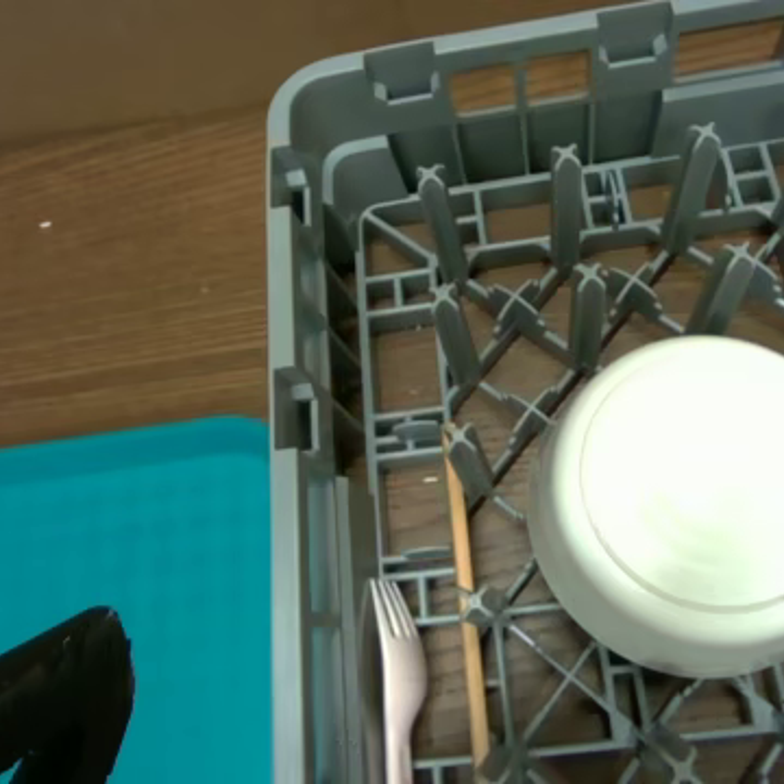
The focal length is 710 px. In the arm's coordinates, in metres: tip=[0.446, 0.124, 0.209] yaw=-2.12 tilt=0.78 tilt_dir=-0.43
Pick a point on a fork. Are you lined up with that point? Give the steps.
Fork: pixel (399, 676)
Where the gripper would land if lowered vertically: (522, 646)
Error right in the picture: about -0.045 m
Error up in the picture: about -0.010 m
Picture right, in the arm's axes = (cos(yaw), sin(yaw)) = (cos(-2.12), sin(-2.12)) = (-0.522, -0.853)
Picture up, in the arm's axes = (-sin(yaw), cos(yaw)) = (0.853, -0.522)
Move = error right * picture right + error up * picture up = -0.045 * (-0.522, -0.853) + (-0.010) * (0.853, -0.522) = (0.015, 0.044) m
Target = tip + move = (0.446, 0.124) + (0.015, 0.044) = (0.461, 0.168) m
Distance to move = sqrt(0.015^2 + 0.044^2) = 0.046 m
Lined up (within 0.02 m)? 0.046 >= 0.02, so no
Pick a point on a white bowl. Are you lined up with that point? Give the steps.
White bowl: pixel (713, 512)
Where the gripper would land if lowered vertically: (522, 646)
Error right in the picture: about 0.062 m
Error up in the picture: about 0.039 m
Picture right, in the arm's axes = (cos(yaw), sin(yaw)) = (cos(-2.12), sin(-2.12)) = (-0.522, -0.853)
Picture up, in the arm's axes = (-sin(yaw), cos(yaw)) = (0.853, -0.522)
Move = error right * picture right + error up * picture up = 0.062 * (-0.522, -0.853) + 0.039 * (0.853, -0.522) = (0.001, -0.073) m
Target = tip + move = (0.446, 0.124) + (0.001, -0.073) = (0.447, 0.051) m
Distance to move = sqrt(0.001^2 + (-0.073)^2) = 0.073 m
Lined up (within 0.02 m)? 0.073 >= 0.02, so no
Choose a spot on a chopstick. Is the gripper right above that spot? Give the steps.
Chopstick: pixel (467, 610)
Where the gripper would land if lowered vertically: (522, 646)
Error right in the picture: about -0.021 m
Error up in the picture: about 0.013 m
Picture right, in the arm's axes = (cos(yaw), sin(yaw)) = (cos(-2.12), sin(-2.12)) = (-0.522, -0.853)
Picture up, in the arm's axes = (-sin(yaw), cos(yaw)) = (0.853, -0.522)
Move = error right * picture right + error up * picture up = -0.021 * (-0.522, -0.853) + 0.013 * (0.853, -0.522) = (0.022, 0.011) m
Target = tip + move = (0.446, 0.124) + (0.022, 0.011) = (0.468, 0.135) m
Distance to move = sqrt(0.022^2 + 0.011^2) = 0.025 m
Lined up (within 0.02 m)? 0.025 >= 0.02, so no
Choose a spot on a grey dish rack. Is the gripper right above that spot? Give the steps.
Grey dish rack: pixel (299, 260)
Where the gripper would land if lowered vertically: (522, 646)
Error right in the picture: about -0.079 m
Error up in the picture: about 0.138 m
Picture right, in the arm's axes = (cos(yaw), sin(yaw)) = (cos(-2.12), sin(-2.12)) = (-0.522, -0.853)
Picture up, in the arm's axes = (-sin(yaw), cos(yaw)) = (0.853, -0.522)
Move = error right * picture right + error up * picture up = -0.079 * (-0.522, -0.853) + 0.138 * (0.853, -0.522) = (0.159, -0.005) m
Target = tip + move = (0.446, 0.124) + (0.159, -0.005) = (0.605, 0.119) m
Distance to move = sqrt(0.159^2 + (-0.005)^2) = 0.159 m
Lined up (within 0.02 m)? 0.159 >= 0.02, so no
